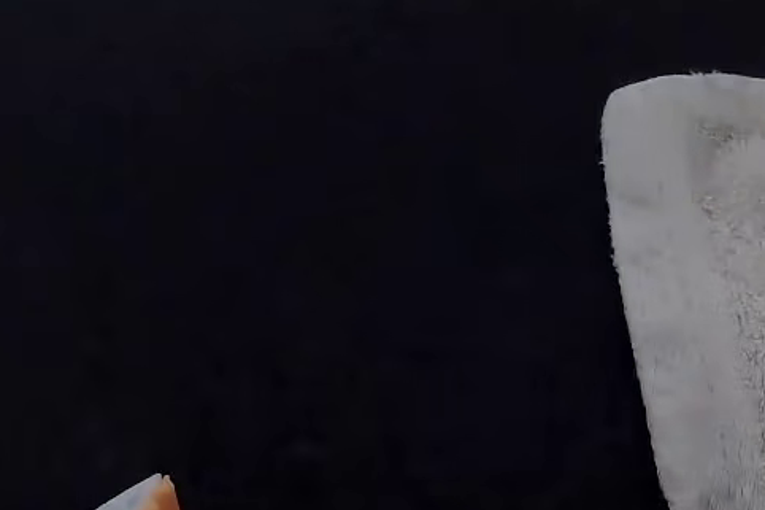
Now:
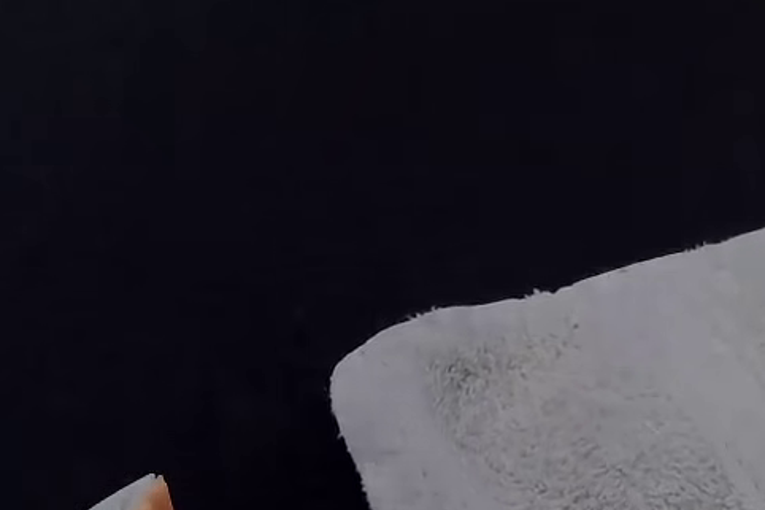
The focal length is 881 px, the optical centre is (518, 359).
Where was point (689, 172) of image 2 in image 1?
out of view
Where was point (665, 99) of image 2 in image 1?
out of view
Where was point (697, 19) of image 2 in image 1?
out of view
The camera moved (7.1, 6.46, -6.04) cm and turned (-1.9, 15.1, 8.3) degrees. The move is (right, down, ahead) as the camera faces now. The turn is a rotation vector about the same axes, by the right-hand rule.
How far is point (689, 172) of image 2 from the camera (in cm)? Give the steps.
Same point in image 1: out of view, so can't triangulate
Estimated depth ≈ 22.5 cm
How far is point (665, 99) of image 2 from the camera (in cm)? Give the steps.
Same point in image 1: out of view, so can't triangulate
Estimated depth ≈ 24.0 cm
